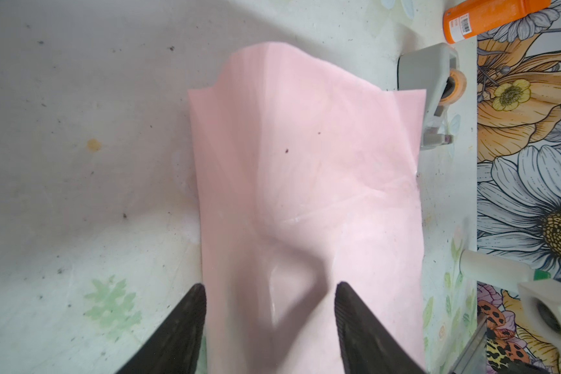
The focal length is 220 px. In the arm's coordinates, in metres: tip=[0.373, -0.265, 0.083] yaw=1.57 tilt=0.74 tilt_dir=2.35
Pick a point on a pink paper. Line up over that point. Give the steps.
Pink paper: at (306, 141)
Spot straight below the gripper: (270, 298)
Offset right in the image ≈ 0.007 m
Offset up in the image ≈ 0.062 m
Image right, in the arm's axes = (cos(yaw), sin(yaw)) = (cos(1.57), sin(1.57)) = (0.001, 1.000)
Image up, in the arm's axes = (-sin(yaw), cos(yaw)) = (-1.000, 0.001)
Move = offset right * image right + offset up * image up = 0.007 * (0.001, 1.000) + 0.062 * (-1.000, 0.001) = (-0.062, 0.007) m
Goal = tip + move = (0.373, -0.265) + (-0.062, 0.007) = (0.311, -0.258) m
Length of the move = sqrt((-0.062)^2 + 0.007^2) = 0.062 m
Already lined up (within 0.02 m)? 0.062 >= 0.02, so no
